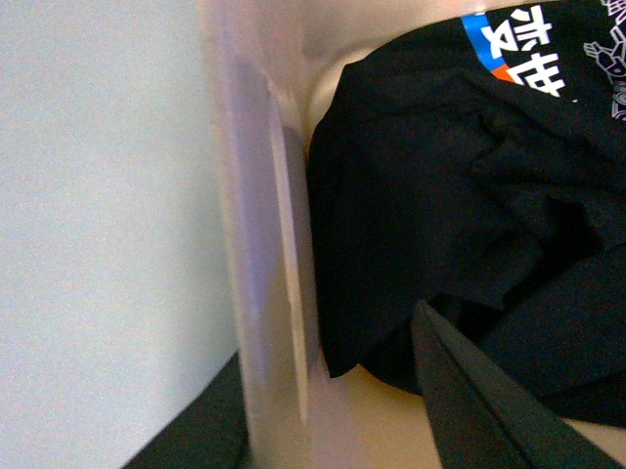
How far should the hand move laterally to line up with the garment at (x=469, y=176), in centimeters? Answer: Roughly 8 cm to the right for the garment at (x=469, y=176).
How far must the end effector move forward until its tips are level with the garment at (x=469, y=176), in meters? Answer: About 0.13 m along the axis.
